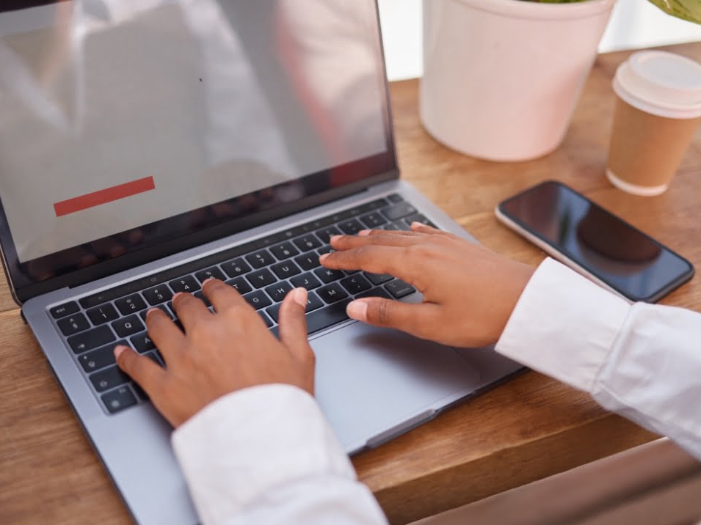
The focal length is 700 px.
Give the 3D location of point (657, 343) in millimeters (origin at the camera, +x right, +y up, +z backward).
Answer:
(236, -62, -528)

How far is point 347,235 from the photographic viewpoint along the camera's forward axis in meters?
0.67

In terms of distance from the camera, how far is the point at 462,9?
0.74 m

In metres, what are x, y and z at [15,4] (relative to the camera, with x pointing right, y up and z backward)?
(-0.24, 0.19, -0.52)

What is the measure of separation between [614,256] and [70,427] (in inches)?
20.2

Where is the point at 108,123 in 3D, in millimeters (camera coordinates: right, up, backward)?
(-199, 114, -588)

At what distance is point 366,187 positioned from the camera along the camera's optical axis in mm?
736

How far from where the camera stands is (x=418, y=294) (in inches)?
24.4

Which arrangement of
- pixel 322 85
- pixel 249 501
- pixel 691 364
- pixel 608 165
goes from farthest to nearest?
pixel 608 165, pixel 322 85, pixel 691 364, pixel 249 501

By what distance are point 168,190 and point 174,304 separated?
0.12m

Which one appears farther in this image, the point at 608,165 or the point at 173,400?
the point at 608,165

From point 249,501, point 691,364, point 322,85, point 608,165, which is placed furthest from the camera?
point 608,165

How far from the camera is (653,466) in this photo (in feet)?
3.74

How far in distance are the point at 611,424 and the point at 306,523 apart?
11.2 inches

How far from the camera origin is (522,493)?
3.43 feet

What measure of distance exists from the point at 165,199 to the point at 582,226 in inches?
16.6

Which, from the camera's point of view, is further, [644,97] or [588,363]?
[644,97]

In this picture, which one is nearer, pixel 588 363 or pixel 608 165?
pixel 588 363

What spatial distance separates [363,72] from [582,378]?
36 cm

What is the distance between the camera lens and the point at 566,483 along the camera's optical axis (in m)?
1.07

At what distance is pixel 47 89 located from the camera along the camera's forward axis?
1.82ft

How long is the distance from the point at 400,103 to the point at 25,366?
0.57 meters

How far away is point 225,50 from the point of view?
2.02ft
